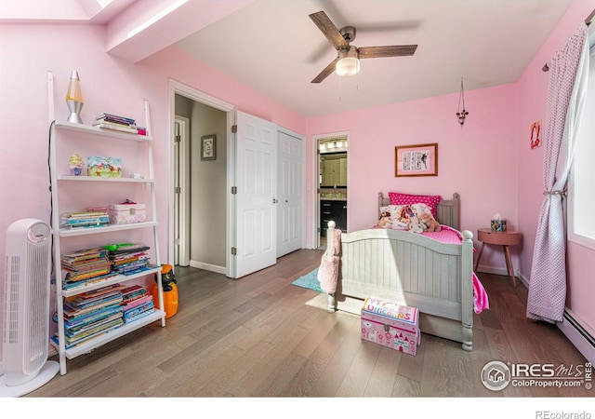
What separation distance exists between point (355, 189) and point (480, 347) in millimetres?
2922

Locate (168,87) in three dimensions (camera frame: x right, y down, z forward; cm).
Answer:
(-125, -118, 237)

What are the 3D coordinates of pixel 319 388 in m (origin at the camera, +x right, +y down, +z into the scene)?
(0.12, 0.98, 1.34)

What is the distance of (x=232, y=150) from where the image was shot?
3.07 m

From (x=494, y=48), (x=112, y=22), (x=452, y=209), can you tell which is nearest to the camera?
(x=112, y=22)

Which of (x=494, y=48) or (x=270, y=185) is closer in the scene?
(x=494, y=48)

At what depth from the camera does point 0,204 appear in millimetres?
1447

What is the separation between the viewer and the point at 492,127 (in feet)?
11.0

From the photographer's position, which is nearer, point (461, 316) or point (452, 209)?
point (461, 316)

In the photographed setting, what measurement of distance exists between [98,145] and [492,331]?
11.0 feet

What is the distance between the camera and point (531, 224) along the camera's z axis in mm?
2709

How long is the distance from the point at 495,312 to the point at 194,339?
258cm

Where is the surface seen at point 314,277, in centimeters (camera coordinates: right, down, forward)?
(22, 86, 309)

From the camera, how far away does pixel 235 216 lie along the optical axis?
3072 millimetres

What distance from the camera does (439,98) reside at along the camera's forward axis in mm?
3643

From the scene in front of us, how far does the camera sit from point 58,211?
1536 millimetres

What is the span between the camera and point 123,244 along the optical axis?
194 cm

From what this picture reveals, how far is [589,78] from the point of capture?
1.79 metres

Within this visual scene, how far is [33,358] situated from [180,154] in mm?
2768

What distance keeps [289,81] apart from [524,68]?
8.99 feet

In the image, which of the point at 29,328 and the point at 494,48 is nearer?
the point at 29,328

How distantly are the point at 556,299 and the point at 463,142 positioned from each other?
2368 mm

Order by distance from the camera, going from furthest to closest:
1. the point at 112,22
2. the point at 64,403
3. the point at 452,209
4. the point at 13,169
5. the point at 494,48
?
the point at 452,209
the point at 494,48
the point at 112,22
the point at 13,169
the point at 64,403
